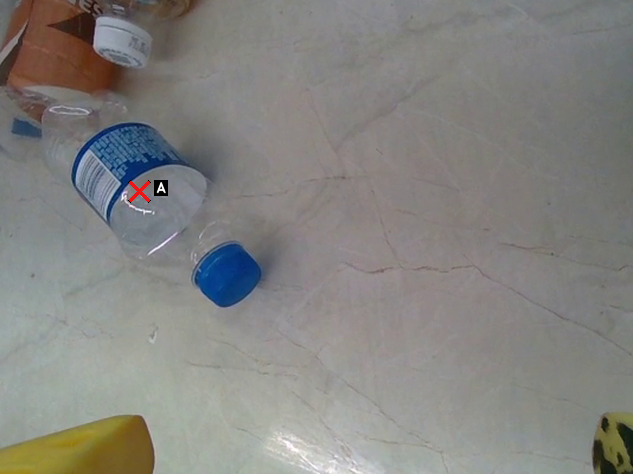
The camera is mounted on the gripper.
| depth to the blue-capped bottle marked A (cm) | 23.5 |
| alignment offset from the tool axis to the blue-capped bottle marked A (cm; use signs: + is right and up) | -11.7, +0.1 |
